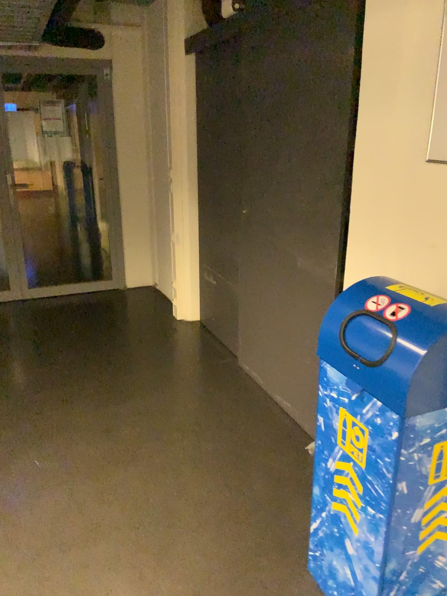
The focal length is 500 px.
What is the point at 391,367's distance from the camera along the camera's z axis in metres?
1.24

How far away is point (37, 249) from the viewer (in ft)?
15.3

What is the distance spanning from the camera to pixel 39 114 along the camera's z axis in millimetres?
4305

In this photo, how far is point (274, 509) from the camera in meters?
2.07

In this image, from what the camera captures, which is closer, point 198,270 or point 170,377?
point 170,377

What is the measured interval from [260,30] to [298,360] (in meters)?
1.71

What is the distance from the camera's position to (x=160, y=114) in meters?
4.14

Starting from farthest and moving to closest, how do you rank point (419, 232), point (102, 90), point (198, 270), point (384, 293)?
point (102, 90)
point (198, 270)
point (419, 232)
point (384, 293)

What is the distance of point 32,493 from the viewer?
85.0 inches

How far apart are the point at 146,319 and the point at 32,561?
2.51m

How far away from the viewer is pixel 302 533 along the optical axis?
6.41 feet

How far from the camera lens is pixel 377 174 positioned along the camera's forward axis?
1.77 meters

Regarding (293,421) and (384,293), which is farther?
(293,421)

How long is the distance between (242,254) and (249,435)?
1.13 meters

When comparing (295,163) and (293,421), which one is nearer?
(295,163)

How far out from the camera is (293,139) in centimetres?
236

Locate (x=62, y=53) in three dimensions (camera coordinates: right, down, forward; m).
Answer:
(-1.32, -1.97, 4.10)

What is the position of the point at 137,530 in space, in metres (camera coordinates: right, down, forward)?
(-0.34, 0.95, 1.96)

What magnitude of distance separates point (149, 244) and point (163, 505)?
3123 millimetres

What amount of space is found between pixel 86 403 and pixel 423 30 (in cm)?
245

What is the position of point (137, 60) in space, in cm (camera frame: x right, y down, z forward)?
(-76, -206, 443)

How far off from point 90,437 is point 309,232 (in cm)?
152

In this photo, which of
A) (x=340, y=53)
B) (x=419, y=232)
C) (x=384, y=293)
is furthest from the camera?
(x=340, y=53)
